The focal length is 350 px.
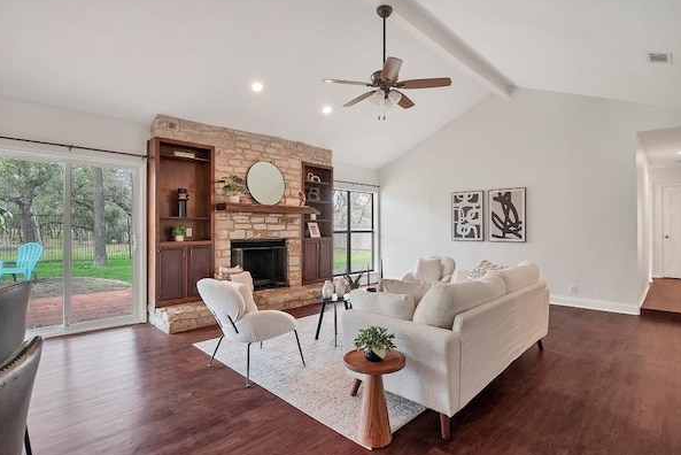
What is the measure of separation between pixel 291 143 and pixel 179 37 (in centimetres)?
280

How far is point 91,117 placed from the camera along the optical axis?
4.58 meters

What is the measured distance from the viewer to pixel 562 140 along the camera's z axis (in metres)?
5.82

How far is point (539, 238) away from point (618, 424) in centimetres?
419

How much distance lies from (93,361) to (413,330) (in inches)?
129

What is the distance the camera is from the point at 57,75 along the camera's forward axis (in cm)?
386

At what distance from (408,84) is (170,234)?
393 cm

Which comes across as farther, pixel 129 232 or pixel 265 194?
pixel 265 194

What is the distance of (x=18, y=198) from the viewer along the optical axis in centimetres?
415

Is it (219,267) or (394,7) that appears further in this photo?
(219,267)

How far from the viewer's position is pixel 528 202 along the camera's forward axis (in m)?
6.21

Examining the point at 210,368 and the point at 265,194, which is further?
the point at 265,194

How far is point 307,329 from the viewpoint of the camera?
15.0ft

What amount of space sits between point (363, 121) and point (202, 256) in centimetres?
362

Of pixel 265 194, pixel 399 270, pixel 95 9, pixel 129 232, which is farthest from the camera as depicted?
pixel 399 270

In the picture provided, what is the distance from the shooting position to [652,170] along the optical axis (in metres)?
8.10

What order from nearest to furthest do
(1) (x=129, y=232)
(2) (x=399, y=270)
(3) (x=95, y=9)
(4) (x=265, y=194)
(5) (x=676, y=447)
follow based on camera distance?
(5) (x=676, y=447), (3) (x=95, y=9), (1) (x=129, y=232), (4) (x=265, y=194), (2) (x=399, y=270)

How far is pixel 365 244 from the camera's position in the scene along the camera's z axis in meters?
8.59

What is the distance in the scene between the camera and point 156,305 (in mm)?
4824

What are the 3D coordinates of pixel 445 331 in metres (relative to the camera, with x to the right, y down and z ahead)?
(0.68, 0.68, 2.28)

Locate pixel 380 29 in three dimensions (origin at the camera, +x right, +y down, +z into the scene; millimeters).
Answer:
(494, -2434, 4340)

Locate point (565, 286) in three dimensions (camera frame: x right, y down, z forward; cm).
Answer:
(376, 99, 585)

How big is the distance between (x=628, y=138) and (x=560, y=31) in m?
2.91
